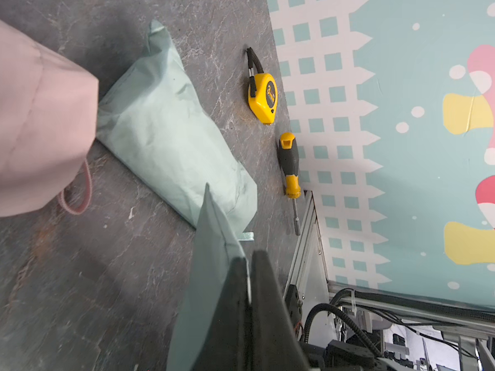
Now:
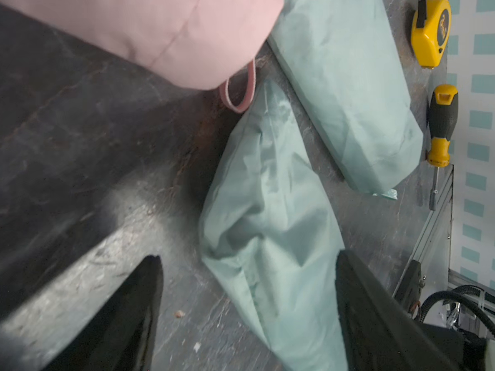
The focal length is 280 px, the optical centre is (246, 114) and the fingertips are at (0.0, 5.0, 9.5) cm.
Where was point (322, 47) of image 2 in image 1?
[149, 146]
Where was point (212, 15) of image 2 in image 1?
[25, 162]
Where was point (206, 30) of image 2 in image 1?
[21, 173]
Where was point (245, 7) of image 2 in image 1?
[57, 148]
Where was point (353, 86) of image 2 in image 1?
[183, 168]
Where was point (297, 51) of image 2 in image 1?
[129, 152]
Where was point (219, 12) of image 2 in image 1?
[32, 158]
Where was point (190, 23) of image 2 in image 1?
[3, 173]
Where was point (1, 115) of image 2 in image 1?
out of view
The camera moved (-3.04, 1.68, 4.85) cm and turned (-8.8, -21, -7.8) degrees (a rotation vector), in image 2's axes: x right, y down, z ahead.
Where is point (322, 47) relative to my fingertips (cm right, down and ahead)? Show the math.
Same point in image 1: (149, 146)
Lens distortion: small
Without the rotation = (149, 146) rotated by (8.8, 21, 7.8) degrees = (255, 96)
Parallax in x = 255 − 322 = -67 px
Pixels from centre = 255 − 246 = 9 px
Depth = (focal length × move right − pixels from centre × move ahead) / parallax = (280 × (-3.04) − 9 × 4.85) / (-67) = (-851.2 − 43.65) / (-67) = -894.85 / (-67) = 13.4 cm
Right of the camera ≈ 3.6 cm
Down from the camera ≈ -3.0 cm
Offset = (right, down, depth) − fingertips = (3.6, -3.0, 13.4) − (0.0, 5.0, 9.5) = (3.6, -8.0, 3.9) cm
Between the fingers? no
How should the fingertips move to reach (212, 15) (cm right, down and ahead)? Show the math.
Same point in image 1: (25, 162)
Lens distortion: small, but non-square pixels can throw off triangulation
Depth ≈ 8.0 cm
Right of the camera ≈ -1.0 cm
Down from the camera ≈ -2.6 cm
Offset = (right, down, depth) − fingertips = (-1.0, -2.6, 8.0) − (0.0, 5.0, 9.5) = (-1.0, -7.6, -1.5) cm
Between the fingers? no
